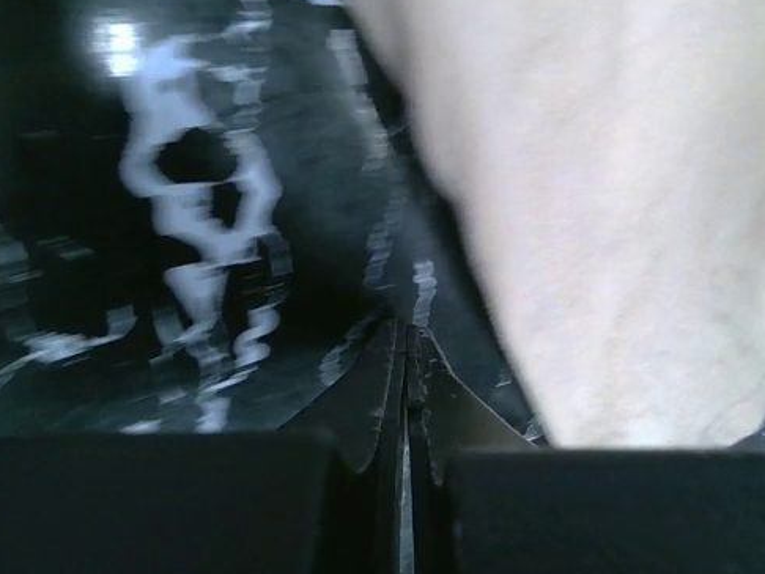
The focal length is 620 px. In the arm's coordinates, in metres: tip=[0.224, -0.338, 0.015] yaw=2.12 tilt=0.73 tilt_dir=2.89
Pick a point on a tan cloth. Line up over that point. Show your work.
Tan cloth: pixel (655, 74)
Where the gripper would land: (403, 342)
Error right in the image ≈ 0.079 m
Error up in the image ≈ 0.061 m
Image right, in the arm's axes = (cos(yaw), sin(yaw)) = (cos(2.12), sin(2.12)) = (-0.522, 0.853)
Image up, in the arm's axes = (-sin(yaw), cos(yaw)) = (-0.853, -0.522)
Move = error right × image right + error up × image up = 0.079 × (-0.522, 0.853) + 0.061 × (-0.853, -0.522) = (-0.093, 0.036) m
Goal = tip + move = (0.224, -0.338) + (-0.093, 0.036) = (0.131, -0.302) m
Distance to move = √((-0.093)² + 0.036²) = 0.100 m
Lined up before moving (within 0.02 m)? 0.100 ≥ 0.02, so no
